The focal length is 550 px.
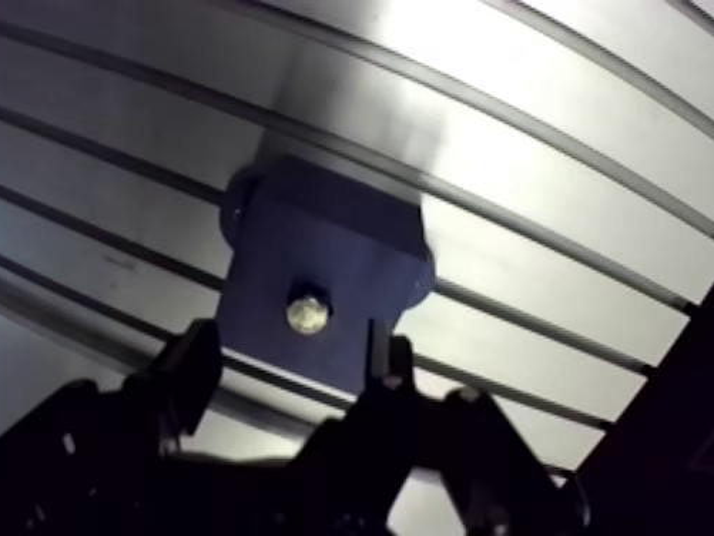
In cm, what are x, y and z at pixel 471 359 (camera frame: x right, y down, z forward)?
(6.7, 5.4, 31.6)

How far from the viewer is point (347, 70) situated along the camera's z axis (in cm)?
25.3

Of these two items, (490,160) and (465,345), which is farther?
(465,345)

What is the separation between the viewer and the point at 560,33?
0.794 ft

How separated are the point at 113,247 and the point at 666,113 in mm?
319

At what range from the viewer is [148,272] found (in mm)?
308

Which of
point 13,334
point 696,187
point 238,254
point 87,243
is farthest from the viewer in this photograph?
point 13,334

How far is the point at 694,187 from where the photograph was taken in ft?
0.855

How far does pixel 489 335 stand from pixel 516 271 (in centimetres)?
4.3

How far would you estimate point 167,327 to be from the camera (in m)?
0.323

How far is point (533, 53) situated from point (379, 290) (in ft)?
0.454

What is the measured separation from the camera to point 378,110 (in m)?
0.260

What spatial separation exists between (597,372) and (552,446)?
0.216ft

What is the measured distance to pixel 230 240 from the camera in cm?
28.4

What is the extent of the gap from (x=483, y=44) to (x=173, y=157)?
0.169m

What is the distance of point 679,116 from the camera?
245mm

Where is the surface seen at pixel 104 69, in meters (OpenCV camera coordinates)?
(-0.137, -0.107, 0.259)

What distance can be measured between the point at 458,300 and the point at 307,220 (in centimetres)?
12.3

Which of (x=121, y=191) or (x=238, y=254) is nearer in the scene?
(x=238, y=254)

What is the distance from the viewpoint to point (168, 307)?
317 mm

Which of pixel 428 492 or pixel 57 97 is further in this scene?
pixel 428 492

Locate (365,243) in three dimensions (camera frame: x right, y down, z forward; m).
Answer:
(0.003, -0.010, 0.216)

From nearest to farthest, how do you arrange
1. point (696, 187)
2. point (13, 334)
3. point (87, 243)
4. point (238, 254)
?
point (238, 254) → point (696, 187) → point (87, 243) → point (13, 334)
